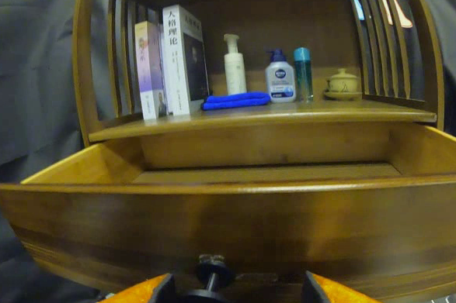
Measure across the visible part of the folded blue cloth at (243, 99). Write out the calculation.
True size ≈ 13.7 cm
Edge pixels: (202, 104), (270, 97)
Apparent size = √((270 − 202)² + (104 − 97)²) = 68 px
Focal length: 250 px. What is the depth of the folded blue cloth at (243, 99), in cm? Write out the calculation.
Depth = focal length × true size / apparent size = 250 × 13.7 / 68 = 50.4 cm
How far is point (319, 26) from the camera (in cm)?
52.1
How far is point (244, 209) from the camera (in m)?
0.134
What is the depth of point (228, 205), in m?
0.135
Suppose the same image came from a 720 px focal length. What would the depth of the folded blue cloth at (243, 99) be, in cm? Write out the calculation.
Depth = focal length × true size / apparent size = 720 × 13.7 / 68 = 145.1 cm
